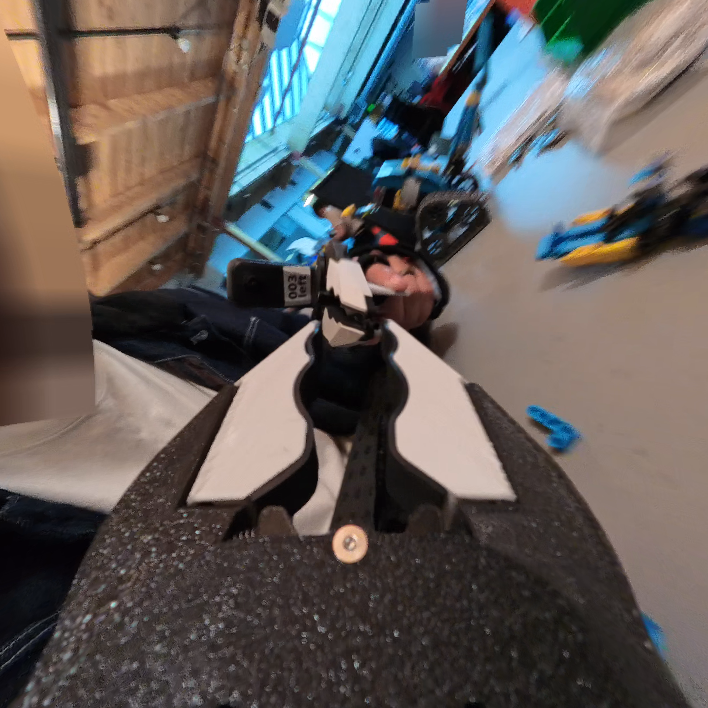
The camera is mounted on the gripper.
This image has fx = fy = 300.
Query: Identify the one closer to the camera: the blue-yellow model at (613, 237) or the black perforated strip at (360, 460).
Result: blue-yellow model
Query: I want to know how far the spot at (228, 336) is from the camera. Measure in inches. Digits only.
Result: 15.4
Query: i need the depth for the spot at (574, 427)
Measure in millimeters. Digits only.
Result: 168
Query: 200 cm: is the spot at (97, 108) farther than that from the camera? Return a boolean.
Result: true
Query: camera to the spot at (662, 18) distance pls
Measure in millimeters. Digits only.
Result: 233
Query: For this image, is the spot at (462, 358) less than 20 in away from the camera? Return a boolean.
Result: true
